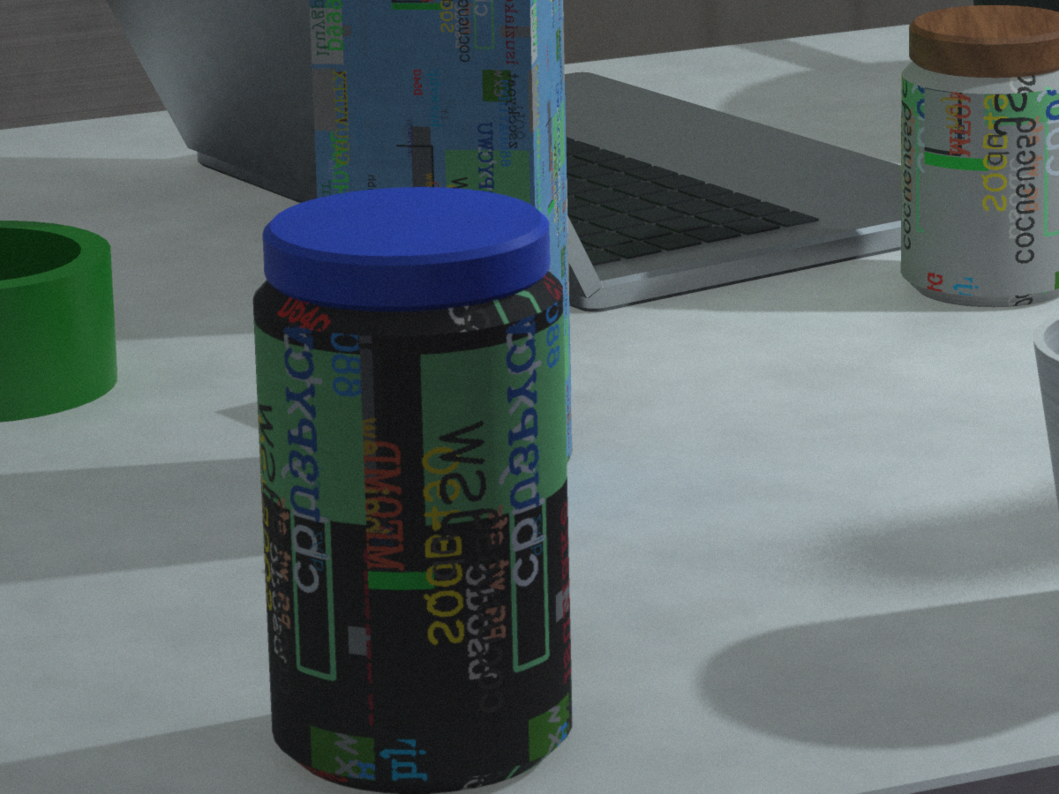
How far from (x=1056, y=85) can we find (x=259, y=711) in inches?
19.41

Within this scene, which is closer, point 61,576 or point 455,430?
point 455,430

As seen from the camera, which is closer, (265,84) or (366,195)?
(366,195)

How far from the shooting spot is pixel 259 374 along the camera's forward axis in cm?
110.8

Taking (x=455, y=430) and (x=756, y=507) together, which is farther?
(x=756, y=507)

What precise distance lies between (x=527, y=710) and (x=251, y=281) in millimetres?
528

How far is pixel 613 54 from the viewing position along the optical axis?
515.8 cm

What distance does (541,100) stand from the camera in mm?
1308

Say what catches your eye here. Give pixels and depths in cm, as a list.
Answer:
- jar (414, 488): 108.5 cm

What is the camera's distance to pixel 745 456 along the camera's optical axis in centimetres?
139.2

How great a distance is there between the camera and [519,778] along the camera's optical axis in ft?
3.69

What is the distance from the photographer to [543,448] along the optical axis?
1103mm

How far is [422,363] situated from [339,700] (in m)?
0.10

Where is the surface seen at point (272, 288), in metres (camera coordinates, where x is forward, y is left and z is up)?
(1.103, 0.068, 0.029)

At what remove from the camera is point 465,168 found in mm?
1298

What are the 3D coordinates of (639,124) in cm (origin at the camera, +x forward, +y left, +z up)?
(180.3, -4.8, 11.8)

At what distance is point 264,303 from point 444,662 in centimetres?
10.7

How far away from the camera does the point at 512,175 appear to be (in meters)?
1.30
